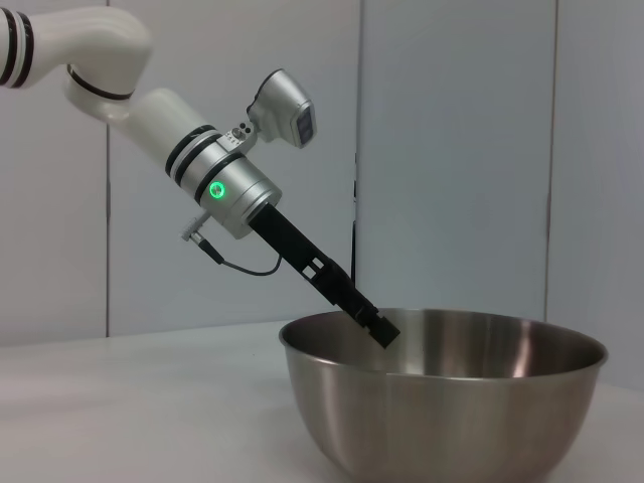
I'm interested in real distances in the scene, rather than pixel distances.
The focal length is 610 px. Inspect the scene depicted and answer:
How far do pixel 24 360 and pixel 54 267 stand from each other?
0.138m

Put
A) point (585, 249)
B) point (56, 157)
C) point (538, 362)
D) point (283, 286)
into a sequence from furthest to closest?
1. point (283, 286)
2. point (56, 157)
3. point (585, 249)
4. point (538, 362)

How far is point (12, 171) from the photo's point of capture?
0.745m

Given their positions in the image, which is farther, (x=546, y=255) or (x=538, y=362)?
(x=546, y=255)

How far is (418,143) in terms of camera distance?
0.893 metres

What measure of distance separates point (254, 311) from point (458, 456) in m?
0.638

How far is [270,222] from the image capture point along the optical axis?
0.473 m

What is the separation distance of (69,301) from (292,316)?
0.333 metres

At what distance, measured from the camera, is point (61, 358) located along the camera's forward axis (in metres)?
0.703

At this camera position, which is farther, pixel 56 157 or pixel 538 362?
pixel 56 157

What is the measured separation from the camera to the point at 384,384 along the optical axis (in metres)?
0.328

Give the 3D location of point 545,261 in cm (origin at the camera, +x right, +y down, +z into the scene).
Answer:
(25.1, 2.1, 71.0)

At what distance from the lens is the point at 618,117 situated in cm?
62.7

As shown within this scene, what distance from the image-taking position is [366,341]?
19.55 inches

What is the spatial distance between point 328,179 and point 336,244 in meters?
0.108

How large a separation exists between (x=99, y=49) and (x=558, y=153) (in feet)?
1.611

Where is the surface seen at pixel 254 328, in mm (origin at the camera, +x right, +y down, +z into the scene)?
(-112, 128, 908)

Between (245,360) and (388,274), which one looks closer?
(245,360)

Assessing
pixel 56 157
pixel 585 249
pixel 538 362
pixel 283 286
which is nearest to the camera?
pixel 538 362

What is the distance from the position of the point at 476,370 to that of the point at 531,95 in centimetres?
39.0

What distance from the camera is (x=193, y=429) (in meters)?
0.488

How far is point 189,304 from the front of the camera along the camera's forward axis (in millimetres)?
880

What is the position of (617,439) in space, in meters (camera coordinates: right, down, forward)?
(0.230, 0.156, 0.490)
